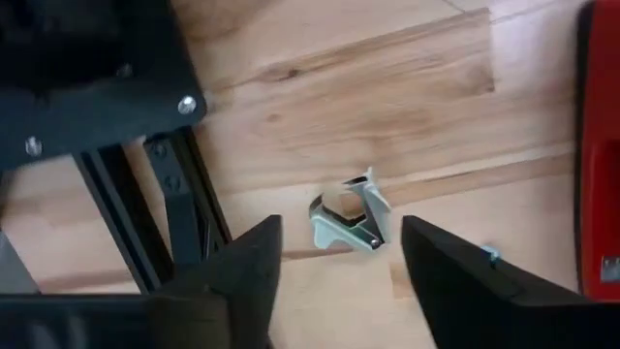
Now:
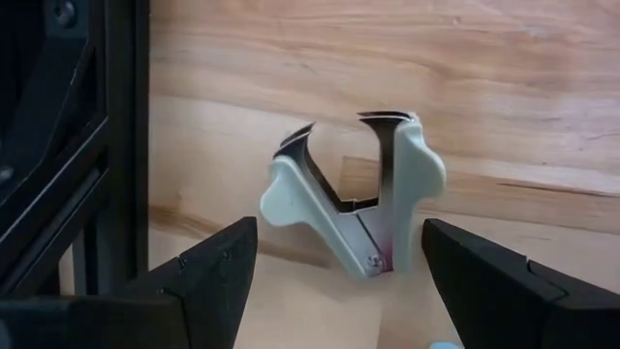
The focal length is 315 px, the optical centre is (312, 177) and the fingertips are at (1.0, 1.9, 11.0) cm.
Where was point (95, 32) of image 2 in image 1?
[191, 186]
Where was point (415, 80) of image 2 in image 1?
[363, 147]
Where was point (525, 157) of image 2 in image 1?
[429, 166]
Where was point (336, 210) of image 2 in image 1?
[348, 227]
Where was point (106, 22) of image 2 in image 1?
[192, 177]
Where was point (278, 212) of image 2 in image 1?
[322, 240]
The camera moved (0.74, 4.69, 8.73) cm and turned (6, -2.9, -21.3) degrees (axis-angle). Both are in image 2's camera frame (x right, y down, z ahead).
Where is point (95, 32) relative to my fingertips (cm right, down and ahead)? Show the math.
Same point in image 1: (191, 186)
Lens distortion: small
Corrected for the turn = (191, 186) rotated by (-6, 2.9, 21.3) degrees = (207, 177)
Disparity in y = 177 - 32 = 145 px
Pixels from centre = 177 - 177 = 0 px
Depth = (focal length * move down - pixels from centre * move ahead) / disparity = (315 * 4.69 - 0 * 8.73) / 145 = (1477.35 - 0) / 145 = 1477.35 / 145 = 10.2 cm
Right of the camera = (x - centre x) * depth / focal length = (95 - 312) * 10.2 / 315 = -7.0 cm
Down from the camera = (y - centre y) * depth / focal length = (32 - 177) * 10.2 / 315 = -4.7 cm
Offset = (right, down, depth) - fingertips = (-7.0, -4.7, 10.2) - (1.0, 1.9, 11.0) = (-8.0, -6.6, -0.8) cm
Between the fingers? no
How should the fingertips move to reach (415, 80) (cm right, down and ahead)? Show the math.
Same point in image 1: (363, 147)
Lens distortion: small
Corrected for the turn = (363, 147) rotated by (-6, 2.9, 21.3) degrees = (381, 203)
Disparity in y = 203 - 80 = 123 px
Pixels from centre = 203 - 177 = 26 px
Depth = (focal length * move down - pixels from centre * move ahead) / disparity = (315 * 4.69 - 26 * 8.73) / 123 = (1477.35 - 226.98) / 123 = 1250.37 / 123 = 10.2 cm
Right of the camera = (x - centre x) * depth / focal length = (415 - 312) * 10.2 / 315 = 3.3 cm
Down from the camera = (y - centre y) * depth / focal length = (80 - 177) * 10.2 / 315 = -3.1 cm
Offset = (right, down, depth) - fingertips = (3.3, -3.1, 10.2) - (1.0, 1.9, 11.0) = (2.3, -5.0, -0.8) cm
Between the fingers? no
